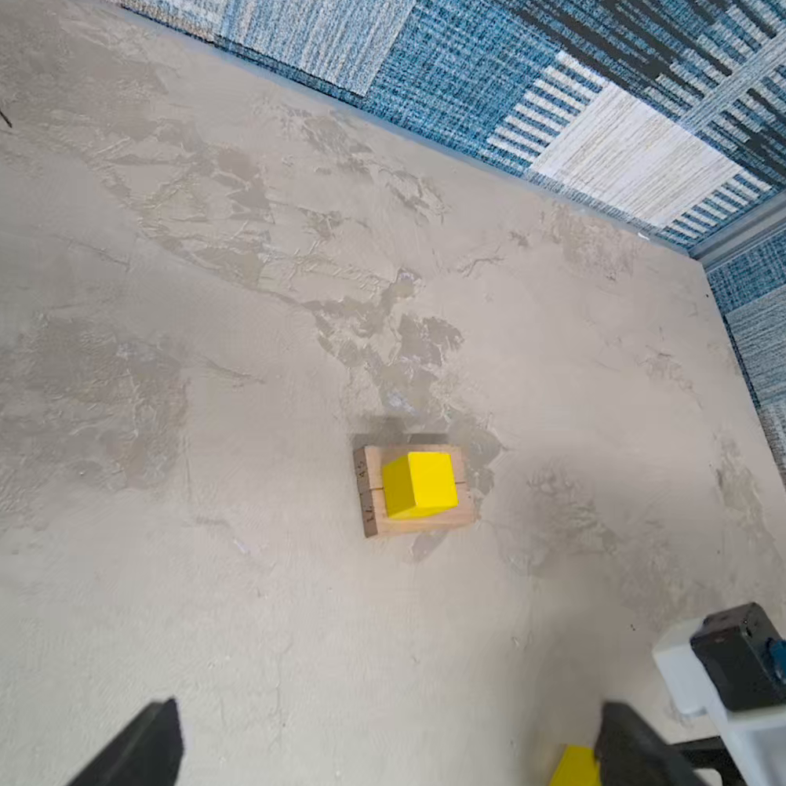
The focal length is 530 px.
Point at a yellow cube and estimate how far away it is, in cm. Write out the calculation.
Position in the image: (416, 478)
Endpoints: (383, 491), (454, 477)
Size in the image = √((454 - 383)² + (491 - 477)²) = 72 px
Real size ≈ 4.2 cm
Distance = focal length × real size / size in the image = 530 × 4.2 / 72 = 30.9 cm
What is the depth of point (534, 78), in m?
0.492
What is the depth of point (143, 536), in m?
0.251
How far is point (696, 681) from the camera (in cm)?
23.4
